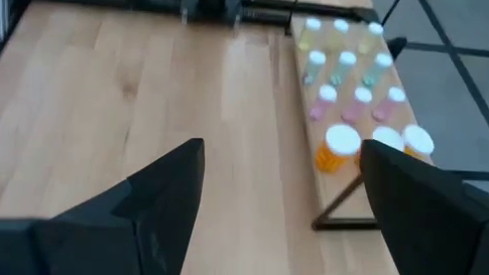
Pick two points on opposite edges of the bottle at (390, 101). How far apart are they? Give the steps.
Real span ≈ 6.5 cm
Endpoints: (375, 119), (401, 89)
Apparent span = √((401 − 375)² + (119 − 89)²) = 40 px
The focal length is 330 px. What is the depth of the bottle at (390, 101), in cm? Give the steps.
Depth = focal length × real span ÷ apparent span = 330 × 6.5 ÷ 40 = 53.6 cm
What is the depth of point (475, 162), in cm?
165.5
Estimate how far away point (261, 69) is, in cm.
63.3
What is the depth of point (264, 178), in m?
0.499
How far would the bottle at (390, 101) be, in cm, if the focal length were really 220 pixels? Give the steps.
Depth = focal length × real span ÷ apparent span = 220 × 6.5 ÷ 40 = 35.8 cm
